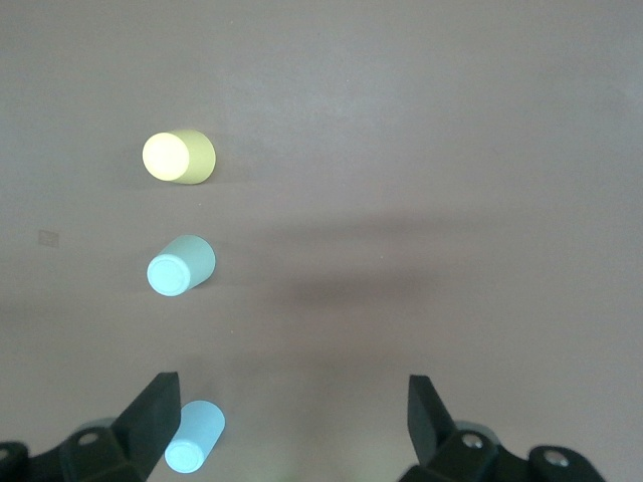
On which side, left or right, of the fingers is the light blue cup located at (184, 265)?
left
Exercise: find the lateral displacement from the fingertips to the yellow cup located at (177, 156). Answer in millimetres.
left 162 millimetres
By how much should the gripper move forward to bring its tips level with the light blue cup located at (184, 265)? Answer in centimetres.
about 33.1 centimetres
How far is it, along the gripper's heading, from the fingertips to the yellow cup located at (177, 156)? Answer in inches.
about 12.6 inches
